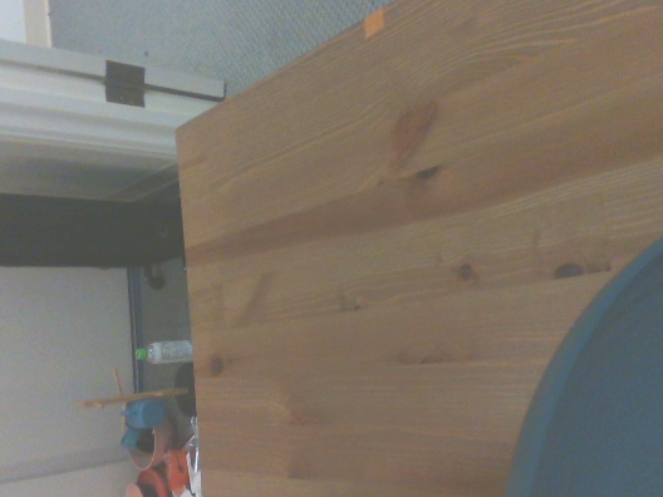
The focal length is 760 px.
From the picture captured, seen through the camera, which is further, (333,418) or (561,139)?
(333,418)

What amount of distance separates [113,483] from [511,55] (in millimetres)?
2116

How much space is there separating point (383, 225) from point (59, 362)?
6.210ft

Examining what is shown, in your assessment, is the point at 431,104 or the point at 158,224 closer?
the point at 431,104

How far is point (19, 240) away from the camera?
1873 mm

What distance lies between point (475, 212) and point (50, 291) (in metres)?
1.988

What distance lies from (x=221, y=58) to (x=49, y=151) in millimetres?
602

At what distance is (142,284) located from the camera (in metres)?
2.466

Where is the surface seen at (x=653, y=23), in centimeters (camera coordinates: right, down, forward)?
(17.8, -12.5, 42.5)

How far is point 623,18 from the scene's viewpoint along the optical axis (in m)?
0.439

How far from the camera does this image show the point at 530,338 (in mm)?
481

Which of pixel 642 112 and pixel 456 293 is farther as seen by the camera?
pixel 456 293

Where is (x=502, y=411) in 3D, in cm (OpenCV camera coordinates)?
(11.3, 10.7, 49.6)

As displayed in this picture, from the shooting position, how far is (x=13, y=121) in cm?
172.2

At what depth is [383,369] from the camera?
581 mm

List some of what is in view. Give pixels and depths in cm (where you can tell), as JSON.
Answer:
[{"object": "dark box", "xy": [58, 230], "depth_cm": 193.6}, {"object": "plate", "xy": [647, 429]}]

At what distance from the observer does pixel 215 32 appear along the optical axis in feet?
7.315

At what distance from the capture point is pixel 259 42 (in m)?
2.068
